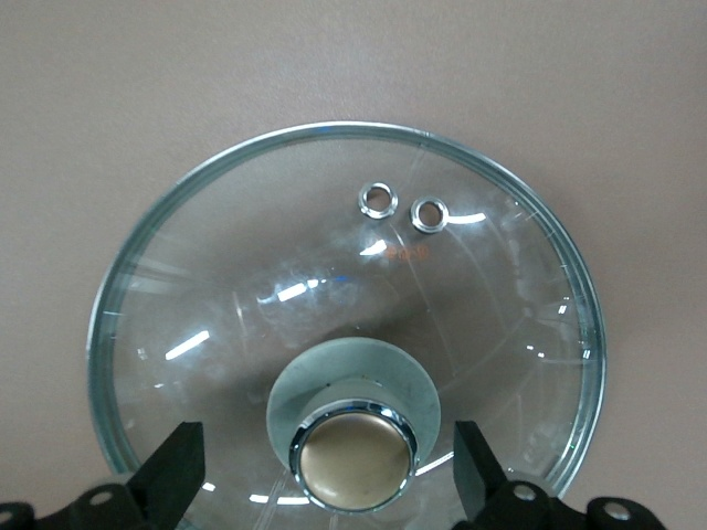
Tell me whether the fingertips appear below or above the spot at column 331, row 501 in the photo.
The fingertips appear above the spot at column 331, row 501 in the photo.
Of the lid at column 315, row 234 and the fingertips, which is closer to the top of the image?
The lid at column 315, row 234 is nearer the top of the image than the fingertips.
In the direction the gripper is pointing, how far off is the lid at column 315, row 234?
That'd be 3.4 cm.
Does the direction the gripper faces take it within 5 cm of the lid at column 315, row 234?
No
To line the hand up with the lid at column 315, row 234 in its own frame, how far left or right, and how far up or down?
It's 0.8 cm left and 7.5 cm up in the gripper's frame.
